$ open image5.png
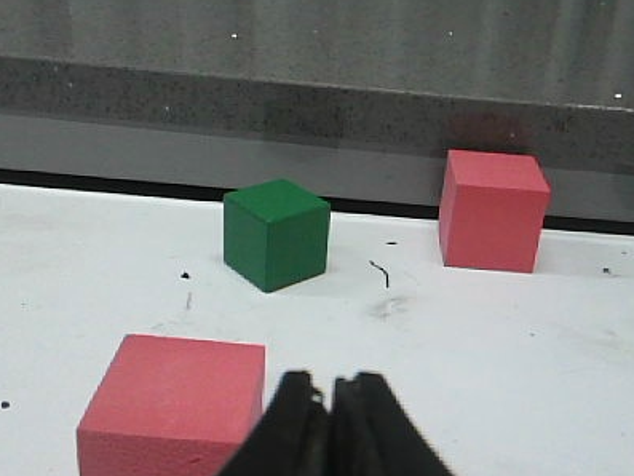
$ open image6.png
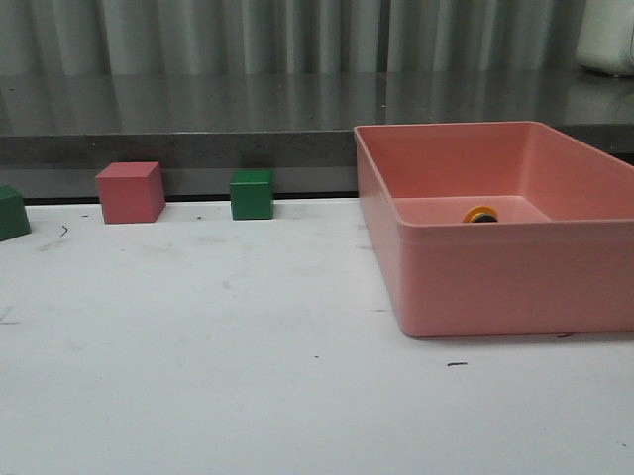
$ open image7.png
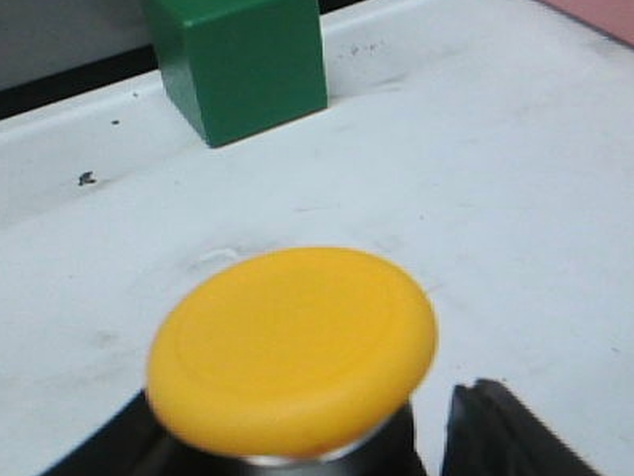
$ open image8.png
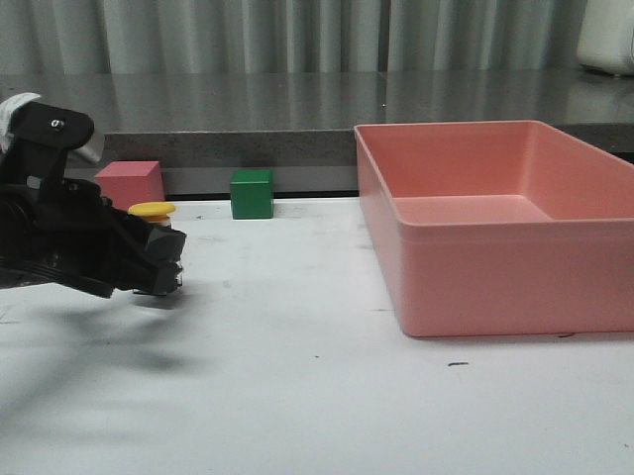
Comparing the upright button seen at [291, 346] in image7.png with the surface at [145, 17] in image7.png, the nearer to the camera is the upright button seen at [291, 346] in image7.png.
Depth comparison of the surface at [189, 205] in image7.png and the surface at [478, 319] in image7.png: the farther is the surface at [189, 205] in image7.png.
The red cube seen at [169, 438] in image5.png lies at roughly 27.6cm from the camera.
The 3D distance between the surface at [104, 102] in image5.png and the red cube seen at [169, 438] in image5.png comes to 34.4cm.
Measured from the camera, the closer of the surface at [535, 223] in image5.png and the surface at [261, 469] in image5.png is the surface at [261, 469] in image5.png.
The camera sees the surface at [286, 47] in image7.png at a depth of 27.2cm.
